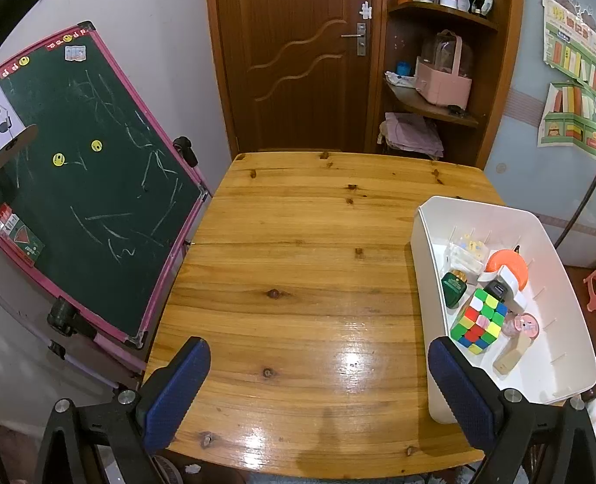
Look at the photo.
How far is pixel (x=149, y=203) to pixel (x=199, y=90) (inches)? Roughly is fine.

35 inches

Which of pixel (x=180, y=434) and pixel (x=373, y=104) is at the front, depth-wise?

pixel (x=180, y=434)

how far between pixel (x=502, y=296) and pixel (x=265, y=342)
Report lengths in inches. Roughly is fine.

12 inches

